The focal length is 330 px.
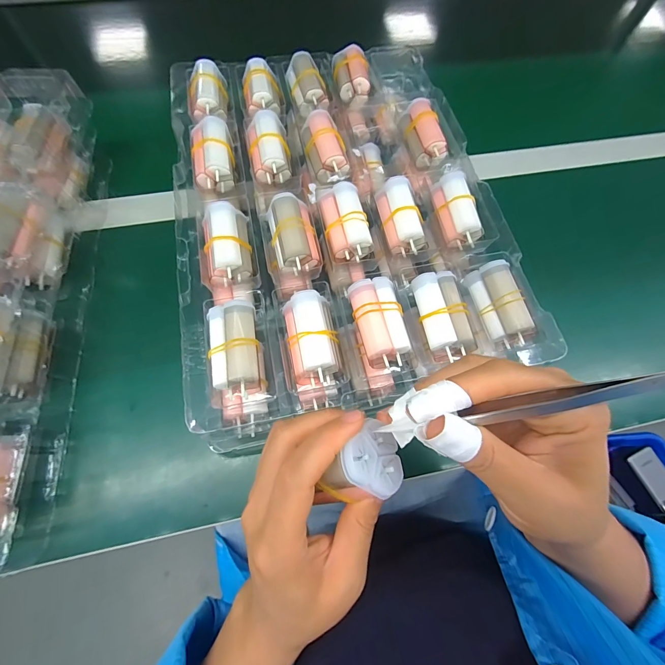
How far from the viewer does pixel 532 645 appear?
0.165 m

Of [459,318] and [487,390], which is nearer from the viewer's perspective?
[487,390]

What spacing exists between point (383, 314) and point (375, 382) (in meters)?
0.056

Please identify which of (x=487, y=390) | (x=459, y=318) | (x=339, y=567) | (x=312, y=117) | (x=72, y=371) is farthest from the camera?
(x=312, y=117)

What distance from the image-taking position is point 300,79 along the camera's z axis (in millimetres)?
347

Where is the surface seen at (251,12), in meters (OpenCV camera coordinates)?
(-0.270, -1.067, 1.095)

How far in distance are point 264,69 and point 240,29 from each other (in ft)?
3.625

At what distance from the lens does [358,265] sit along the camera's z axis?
30.5 centimetres

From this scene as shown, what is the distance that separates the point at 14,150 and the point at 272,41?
1.217 m

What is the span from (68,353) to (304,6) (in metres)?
1.454

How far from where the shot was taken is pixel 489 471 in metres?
0.142

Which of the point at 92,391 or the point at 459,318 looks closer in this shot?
the point at 459,318

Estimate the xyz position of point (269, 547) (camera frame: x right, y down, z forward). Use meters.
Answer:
(-0.028, 0.096, 0.147)

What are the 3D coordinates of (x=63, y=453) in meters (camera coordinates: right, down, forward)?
(-0.213, 0.096, 0.260)

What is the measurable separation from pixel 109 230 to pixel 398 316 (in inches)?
12.36

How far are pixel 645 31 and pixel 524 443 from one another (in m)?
2.597

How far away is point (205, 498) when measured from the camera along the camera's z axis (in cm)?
25.3

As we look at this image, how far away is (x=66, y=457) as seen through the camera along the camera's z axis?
260 mm

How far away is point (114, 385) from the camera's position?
286mm

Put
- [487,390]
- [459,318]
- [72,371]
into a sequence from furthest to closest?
[72,371], [459,318], [487,390]

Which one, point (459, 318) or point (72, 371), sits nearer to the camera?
point (459, 318)

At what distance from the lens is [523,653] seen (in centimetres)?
16.1

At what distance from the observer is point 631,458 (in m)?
0.509
